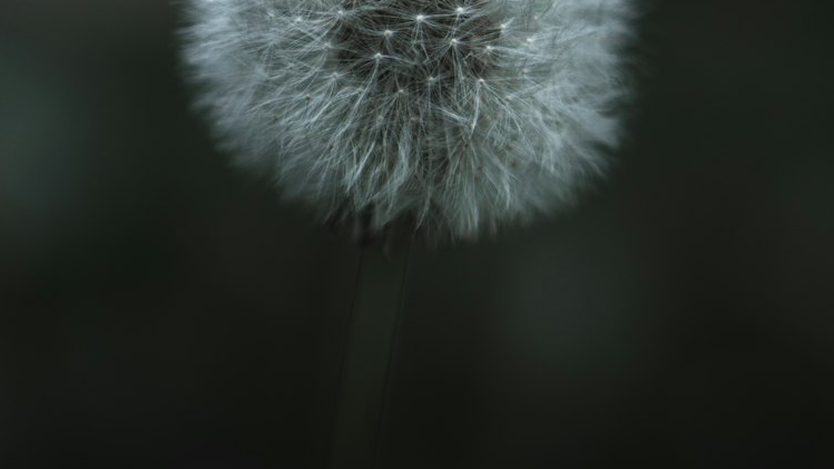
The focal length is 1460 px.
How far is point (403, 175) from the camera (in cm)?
14.0
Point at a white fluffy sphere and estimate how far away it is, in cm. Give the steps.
Pixel: (413, 37)
Endpoints: (189, 7), (620, 64)
Apparent size = √((620 - 189)² + (64 - 7)²) = 435 px
Actual size ≈ 4.4 cm
Distance from the camera = focal length × actual size / apparent size = 1460 × 4.4 / 435 = 14.8 cm
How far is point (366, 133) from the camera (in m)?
0.145
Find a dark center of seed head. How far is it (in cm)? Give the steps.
Pixel: (414, 30)
Endpoints: (335, 26), (498, 37)
Apparent size = √((498 - 335)² + (37 - 26)²) = 163 px
Actual size ≈ 1.6 cm
Distance from the camera = focal length × actual size / apparent size = 1460 × 1.6 / 163 = 14.3 cm
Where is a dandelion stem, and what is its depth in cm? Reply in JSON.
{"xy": [359, 420], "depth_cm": 13.9}
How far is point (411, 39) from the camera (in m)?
0.144
